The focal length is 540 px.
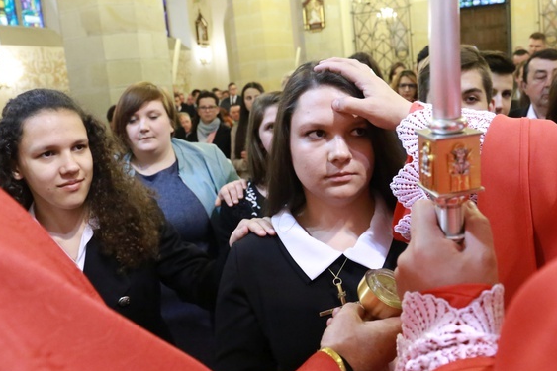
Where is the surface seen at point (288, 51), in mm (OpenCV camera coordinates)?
(194, -2596, 10398)

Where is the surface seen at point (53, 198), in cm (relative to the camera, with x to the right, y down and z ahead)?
(-91, 5, 221)

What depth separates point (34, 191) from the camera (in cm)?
225

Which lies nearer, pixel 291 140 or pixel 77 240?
pixel 291 140

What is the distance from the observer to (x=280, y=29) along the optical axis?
10.3 metres

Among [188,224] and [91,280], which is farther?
[188,224]

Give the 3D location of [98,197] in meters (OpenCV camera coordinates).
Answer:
(-0.77, 0.05, 2.34)

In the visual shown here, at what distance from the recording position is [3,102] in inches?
416

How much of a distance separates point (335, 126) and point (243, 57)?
8.88 metres

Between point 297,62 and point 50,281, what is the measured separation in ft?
43.6

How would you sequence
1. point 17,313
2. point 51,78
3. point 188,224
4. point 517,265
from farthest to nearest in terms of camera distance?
point 51,78, point 188,224, point 517,265, point 17,313

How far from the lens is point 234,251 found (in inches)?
70.7

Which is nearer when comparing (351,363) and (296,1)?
(351,363)

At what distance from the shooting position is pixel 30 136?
217 centimetres

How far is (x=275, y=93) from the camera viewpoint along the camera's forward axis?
335cm

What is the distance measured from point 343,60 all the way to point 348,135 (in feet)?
0.80

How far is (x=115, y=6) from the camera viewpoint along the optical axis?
21.2 ft

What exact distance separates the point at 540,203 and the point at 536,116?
2974 millimetres

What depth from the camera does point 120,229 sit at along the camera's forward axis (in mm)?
2247

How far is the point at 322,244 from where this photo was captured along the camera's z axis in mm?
1717

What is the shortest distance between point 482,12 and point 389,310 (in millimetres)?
17617

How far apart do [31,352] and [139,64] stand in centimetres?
624

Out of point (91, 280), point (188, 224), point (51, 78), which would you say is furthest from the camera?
point (51, 78)
